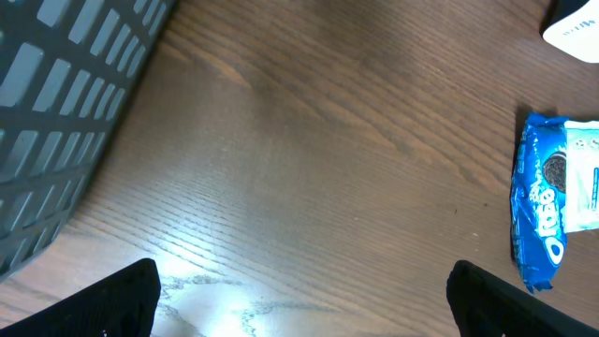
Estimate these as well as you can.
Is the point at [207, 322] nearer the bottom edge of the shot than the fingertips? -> Yes.
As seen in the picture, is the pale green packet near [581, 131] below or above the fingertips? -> The pale green packet near [581, 131] appears above the fingertips in the picture.
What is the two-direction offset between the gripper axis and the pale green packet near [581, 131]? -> It's 32.0 centimetres to the right and 4.0 centimetres down in the gripper's frame.
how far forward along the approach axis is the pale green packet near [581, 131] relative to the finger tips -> 25.7 centimetres more.
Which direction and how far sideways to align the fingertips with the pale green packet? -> 32.0 centimetres to the right, approximately.
